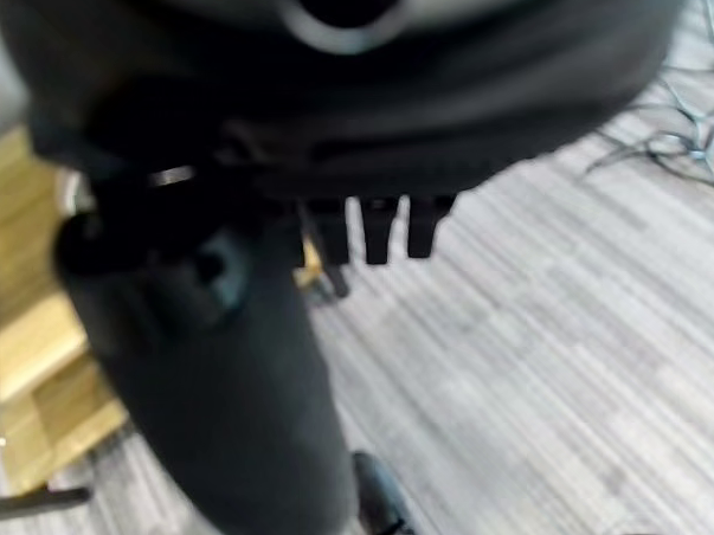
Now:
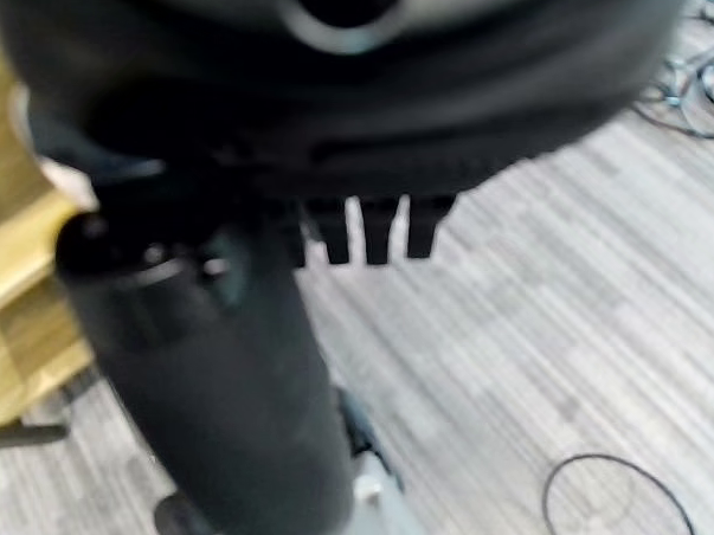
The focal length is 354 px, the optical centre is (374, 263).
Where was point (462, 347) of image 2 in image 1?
[495, 411]
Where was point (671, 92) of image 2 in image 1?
[695, 146]
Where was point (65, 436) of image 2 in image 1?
[88, 499]
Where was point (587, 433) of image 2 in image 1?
[636, 509]
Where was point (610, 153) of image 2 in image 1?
[636, 207]
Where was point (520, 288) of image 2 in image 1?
[553, 347]
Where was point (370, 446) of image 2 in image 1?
[402, 523]
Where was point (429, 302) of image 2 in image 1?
[458, 361]
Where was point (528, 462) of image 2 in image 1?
out of view
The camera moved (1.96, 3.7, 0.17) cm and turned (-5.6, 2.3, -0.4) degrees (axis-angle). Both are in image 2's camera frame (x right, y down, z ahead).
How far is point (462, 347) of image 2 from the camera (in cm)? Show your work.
Match in image 1: (495, 411)
Lens distortion: small
Corrected for the turn = (495, 411) rotated by (5.6, -2.3, 0.4) degrees = (475, 371)
Disparity in y = 371 − 347 = 24 px
Pixels from centre = 371 − 263 = 108 px
Depth = (focal length × move down − pixels from centre × move ahead) / disparity = (354 × 3.7 − 108 × 0.17) / 24 = (1309.8 − 18.36) / 24 = 1291.44 / 24 = 53.8 cm
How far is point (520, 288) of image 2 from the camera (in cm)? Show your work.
Match in image 1: (553, 347)
Lens distortion: small
Corrected for the turn = (553, 347) rotated by (5.6, -2.3, 0.4) degrees = (532, 311)
Disparity in y = 311 − 288 = 23 px
Pixels from centre = 311 − 263 = 48 px
Depth = (focal length × move down − pixels from centre × move ahead) / disparity = (354 × 3.7 − 48 × 0.17) / 23 = (1309.8 − 8.16) / 23 = 1301.64 / 23 = 56.6 cm
